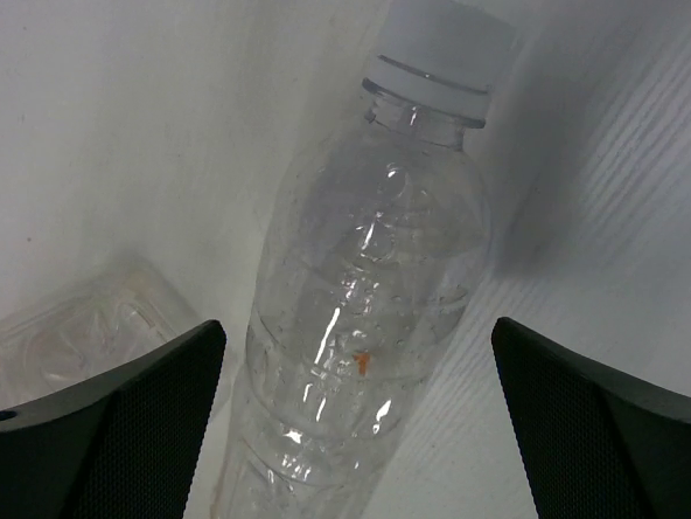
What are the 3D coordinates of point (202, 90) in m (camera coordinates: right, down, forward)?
(-0.050, -0.059, 0.163)

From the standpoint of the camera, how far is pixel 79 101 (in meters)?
0.179

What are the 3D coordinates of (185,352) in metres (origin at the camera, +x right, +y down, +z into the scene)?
(-0.040, 0.023, 0.117)

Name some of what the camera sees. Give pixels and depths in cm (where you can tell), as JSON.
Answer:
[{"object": "cream-label bottle", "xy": [62, 343], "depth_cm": 24.3}, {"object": "unlabelled clear bottle", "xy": [365, 343]}]

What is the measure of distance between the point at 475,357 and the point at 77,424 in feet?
0.462

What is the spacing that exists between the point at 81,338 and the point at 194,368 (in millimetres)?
149

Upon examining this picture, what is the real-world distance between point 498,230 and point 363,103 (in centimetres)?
6.2

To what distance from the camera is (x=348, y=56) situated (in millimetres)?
145

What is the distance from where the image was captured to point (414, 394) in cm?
19.2

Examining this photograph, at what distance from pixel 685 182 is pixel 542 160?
0.042 m

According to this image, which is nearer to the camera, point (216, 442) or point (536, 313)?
point (536, 313)

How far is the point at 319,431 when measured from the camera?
0.204 m

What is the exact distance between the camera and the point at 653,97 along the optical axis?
126 mm

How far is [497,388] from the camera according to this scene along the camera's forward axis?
0.181m

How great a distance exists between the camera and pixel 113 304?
0.221 metres

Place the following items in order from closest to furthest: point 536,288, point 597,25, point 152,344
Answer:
point 597,25 < point 536,288 < point 152,344

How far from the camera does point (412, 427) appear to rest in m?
0.202

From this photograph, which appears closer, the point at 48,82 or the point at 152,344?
the point at 48,82
